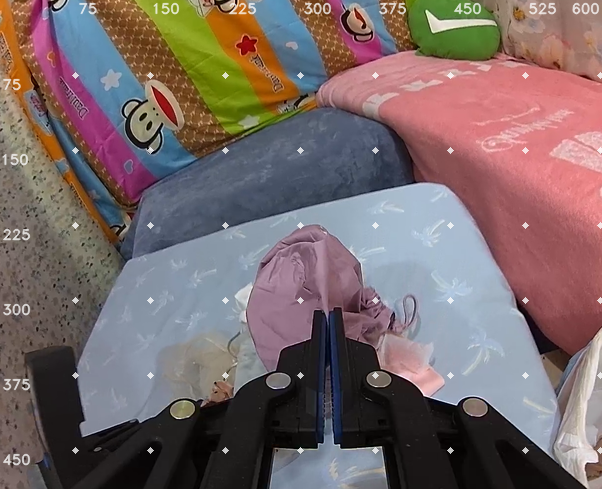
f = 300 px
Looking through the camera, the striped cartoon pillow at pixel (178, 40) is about 0.677 m away.
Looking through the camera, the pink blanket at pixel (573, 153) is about 0.310 m away.
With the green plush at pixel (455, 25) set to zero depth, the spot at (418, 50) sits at 0.160 m.
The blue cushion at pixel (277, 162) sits 0.731 m from the camera.
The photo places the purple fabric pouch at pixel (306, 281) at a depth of 0.154 m.
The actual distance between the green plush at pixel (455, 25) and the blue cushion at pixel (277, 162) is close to 0.842 m.
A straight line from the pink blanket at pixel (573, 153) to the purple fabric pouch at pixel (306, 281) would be 0.465 m long.
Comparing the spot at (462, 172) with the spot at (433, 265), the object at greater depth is the spot at (462, 172).
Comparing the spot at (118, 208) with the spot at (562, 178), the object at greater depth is the spot at (118, 208).
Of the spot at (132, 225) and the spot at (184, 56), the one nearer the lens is the spot at (184, 56).
